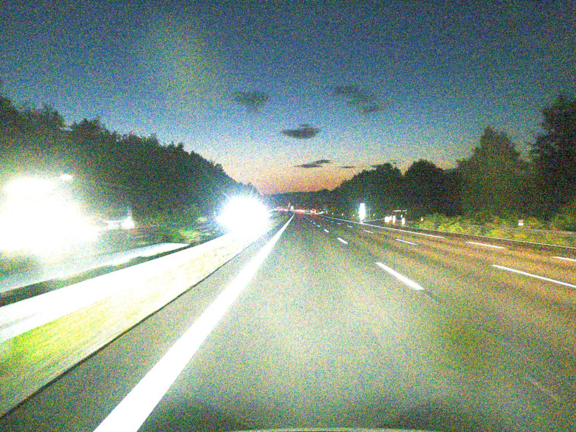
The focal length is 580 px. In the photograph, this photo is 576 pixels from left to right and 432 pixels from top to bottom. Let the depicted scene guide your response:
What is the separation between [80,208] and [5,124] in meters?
18.6

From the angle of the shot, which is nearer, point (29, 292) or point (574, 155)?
point (29, 292)

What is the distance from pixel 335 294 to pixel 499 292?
3598 millimetres

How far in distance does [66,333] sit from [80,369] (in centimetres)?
65

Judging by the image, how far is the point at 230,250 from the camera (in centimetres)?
2341

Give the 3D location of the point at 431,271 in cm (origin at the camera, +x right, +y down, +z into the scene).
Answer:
(403, 149, 1613)

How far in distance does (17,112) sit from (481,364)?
69191mm

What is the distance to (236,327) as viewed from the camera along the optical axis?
800cm

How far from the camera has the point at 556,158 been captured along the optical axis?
43494mm

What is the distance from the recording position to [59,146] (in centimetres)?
7130

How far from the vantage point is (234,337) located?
7.32 m

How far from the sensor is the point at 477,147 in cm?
6032

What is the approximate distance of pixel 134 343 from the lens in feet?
22.8

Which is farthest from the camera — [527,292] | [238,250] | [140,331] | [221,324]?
[238,250]

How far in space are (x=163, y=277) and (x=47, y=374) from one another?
5.72 meters

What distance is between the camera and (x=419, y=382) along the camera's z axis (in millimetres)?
5313

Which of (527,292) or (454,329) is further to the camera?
(527,292)

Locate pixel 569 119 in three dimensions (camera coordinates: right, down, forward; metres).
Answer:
(20.46, -6.66, 41.42)

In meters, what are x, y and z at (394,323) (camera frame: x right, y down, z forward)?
(1.52, 1.48, 8.31)

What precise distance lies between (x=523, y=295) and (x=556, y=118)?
36159 mm

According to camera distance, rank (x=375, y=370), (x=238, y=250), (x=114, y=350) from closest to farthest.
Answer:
1. (x=375, y=370)
2. (x=114, y=350)
3. (x=238, y=250)

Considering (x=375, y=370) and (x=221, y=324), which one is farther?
(x=221, y=324)

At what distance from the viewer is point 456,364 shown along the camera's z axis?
6.03m
